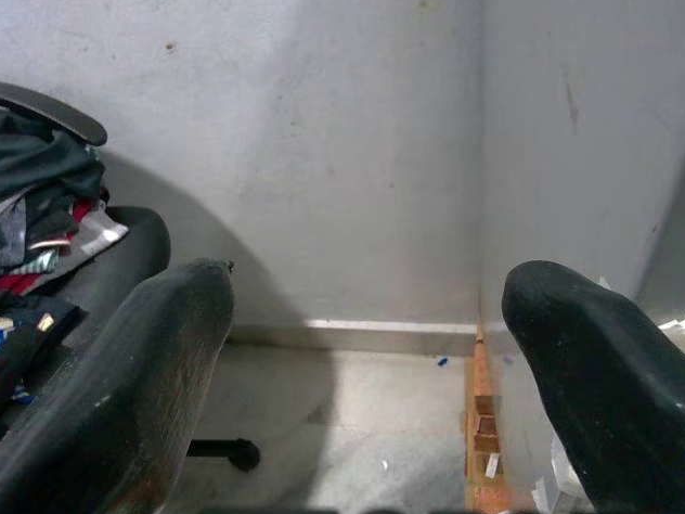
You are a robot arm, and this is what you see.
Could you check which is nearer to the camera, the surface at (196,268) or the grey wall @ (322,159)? The surface at (196,268)
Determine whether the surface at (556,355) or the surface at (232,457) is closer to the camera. The surface at (556,355)
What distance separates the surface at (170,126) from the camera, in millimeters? Roughly 691 mm
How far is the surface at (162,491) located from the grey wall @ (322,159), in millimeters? Roughly 642 mm
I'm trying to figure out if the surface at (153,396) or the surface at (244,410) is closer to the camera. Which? The surface at (153,396)
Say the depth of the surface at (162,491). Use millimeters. Roughly 71 mm
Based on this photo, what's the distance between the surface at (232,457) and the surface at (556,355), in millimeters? Roughly 840 mm
